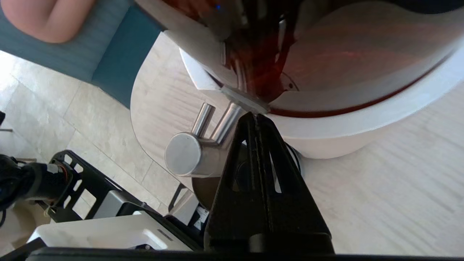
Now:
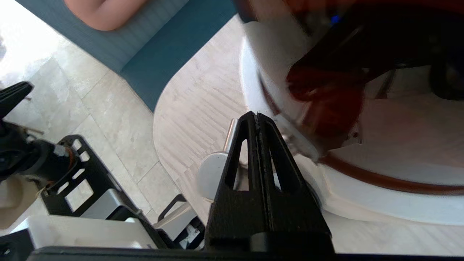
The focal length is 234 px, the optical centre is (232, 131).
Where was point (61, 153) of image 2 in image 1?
[55, 170]
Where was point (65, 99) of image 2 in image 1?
[47, 121]
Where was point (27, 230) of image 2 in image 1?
[39, 238]
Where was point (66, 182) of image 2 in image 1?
[68, 196]
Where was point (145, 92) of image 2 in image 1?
[121, 94]
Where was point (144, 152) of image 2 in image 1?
[139, 152]
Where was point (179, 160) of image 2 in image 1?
[165, 147]
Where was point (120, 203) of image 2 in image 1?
[124, 200]
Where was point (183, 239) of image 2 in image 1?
[197, 221]
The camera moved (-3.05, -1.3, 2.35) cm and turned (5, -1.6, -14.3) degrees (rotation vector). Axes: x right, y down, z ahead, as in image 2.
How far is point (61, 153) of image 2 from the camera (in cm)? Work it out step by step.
Same point in image 1: (55, 170)
Lens distortion: small
With the camera's turn undone = (55, 170) rotated by (-5, 1.6, 14.3) degrees = (57, 146)
Shift in y = 146 − 153 = -7 px, too small to triangulate
Depth by eye ≈ 54.8 cm
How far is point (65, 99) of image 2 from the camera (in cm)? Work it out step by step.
Same point in image 1: (47, 121)
Lens distortion: small
With the camera's turn undone = (47, 121) rotated by (-5, 1.6, 14.3) degrees = (64, 98)
Shift in x = 64 − 65 = -1 px, too small to triangulate
Depth by eye ≈ 193.3 cm
